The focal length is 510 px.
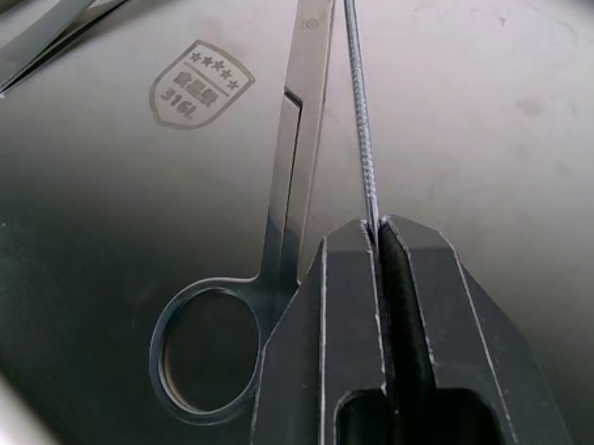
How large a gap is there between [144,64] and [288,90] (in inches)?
1.56

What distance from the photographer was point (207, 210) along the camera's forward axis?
11.4 cm

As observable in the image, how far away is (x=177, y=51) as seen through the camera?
5.23 inches

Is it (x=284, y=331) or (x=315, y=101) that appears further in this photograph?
(x=315, y=101)

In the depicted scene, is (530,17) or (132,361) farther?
(530,17)

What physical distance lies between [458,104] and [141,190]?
77 mm

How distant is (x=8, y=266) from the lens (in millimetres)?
113

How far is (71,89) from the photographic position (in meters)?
0.13

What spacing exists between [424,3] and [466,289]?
0.09 meters

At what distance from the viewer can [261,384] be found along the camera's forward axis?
6.2cm

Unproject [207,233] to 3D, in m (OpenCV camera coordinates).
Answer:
(-0.019, 0.002, 0.112)

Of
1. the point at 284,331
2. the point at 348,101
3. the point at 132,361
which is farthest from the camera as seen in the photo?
the point at 348,101

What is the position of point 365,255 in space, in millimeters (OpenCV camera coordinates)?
(10, 5, 76)

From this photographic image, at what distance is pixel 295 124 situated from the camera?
0.398ft

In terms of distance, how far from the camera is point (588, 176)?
4.48 inches

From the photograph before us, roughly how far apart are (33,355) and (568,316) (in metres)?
0.11

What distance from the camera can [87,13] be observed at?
0.467 ft

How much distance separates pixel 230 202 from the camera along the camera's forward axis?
0.12 m

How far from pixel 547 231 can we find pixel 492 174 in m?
0.02

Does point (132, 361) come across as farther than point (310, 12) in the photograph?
No

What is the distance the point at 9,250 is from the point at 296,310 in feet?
0.25

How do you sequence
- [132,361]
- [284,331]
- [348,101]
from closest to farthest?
[284,331] < [132,361] < [348,101]

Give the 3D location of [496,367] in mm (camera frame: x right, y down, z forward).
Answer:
(24, 17, 60)
